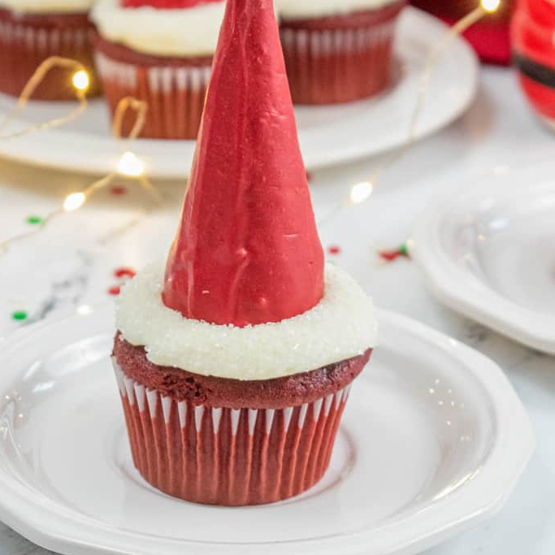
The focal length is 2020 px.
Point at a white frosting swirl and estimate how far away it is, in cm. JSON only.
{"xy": [249, 343], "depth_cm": 52.0}
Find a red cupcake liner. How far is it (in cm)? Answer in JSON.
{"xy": [228, 446], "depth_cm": 53.2}
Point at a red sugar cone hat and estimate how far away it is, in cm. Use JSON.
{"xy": [248, 149], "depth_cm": 51.9}
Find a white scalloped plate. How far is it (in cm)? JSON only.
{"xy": [340, 526], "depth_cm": 52.7}
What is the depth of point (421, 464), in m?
0.553
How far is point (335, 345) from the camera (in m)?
0.526
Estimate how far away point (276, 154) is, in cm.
52.2
